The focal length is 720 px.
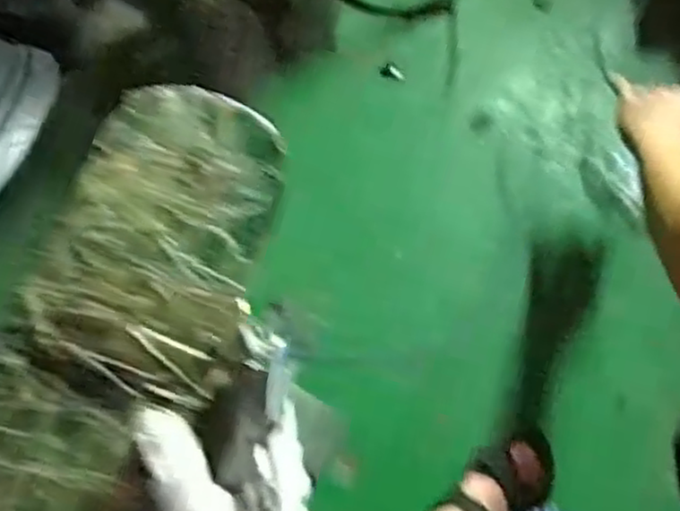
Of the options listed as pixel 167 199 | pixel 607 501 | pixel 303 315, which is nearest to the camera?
pixel 167 199

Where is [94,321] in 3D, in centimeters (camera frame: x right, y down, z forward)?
(-11.9, 3.1, 35.4)

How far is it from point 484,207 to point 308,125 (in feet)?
1.052

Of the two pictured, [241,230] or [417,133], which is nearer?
[241,230]

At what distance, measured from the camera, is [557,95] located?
3.779 feet

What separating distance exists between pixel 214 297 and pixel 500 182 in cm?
80.2

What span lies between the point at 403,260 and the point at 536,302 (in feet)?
0.688

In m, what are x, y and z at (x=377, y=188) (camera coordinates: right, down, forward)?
(0.060, -0.108, 1.138)

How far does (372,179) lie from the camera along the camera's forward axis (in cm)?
114.0

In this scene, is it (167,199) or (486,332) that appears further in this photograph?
(486,332)

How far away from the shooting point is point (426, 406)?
1047 mm

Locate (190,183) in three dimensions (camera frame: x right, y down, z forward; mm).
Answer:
(-77, -38, 371)

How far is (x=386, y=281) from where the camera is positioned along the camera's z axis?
1.114m

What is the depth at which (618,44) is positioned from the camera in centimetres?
124.5

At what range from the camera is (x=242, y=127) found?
14.97 inches

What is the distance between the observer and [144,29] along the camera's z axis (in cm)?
104.1

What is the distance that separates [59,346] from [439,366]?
0.761m

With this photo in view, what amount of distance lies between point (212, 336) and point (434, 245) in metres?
0.767

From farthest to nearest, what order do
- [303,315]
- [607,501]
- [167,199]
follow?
[303,315] > [607,501] > [167,199]

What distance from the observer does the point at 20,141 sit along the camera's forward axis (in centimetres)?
29.9

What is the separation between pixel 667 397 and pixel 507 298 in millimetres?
249

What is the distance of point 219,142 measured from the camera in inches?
14.82

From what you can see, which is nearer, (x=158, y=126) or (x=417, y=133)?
(x=158, y=126)
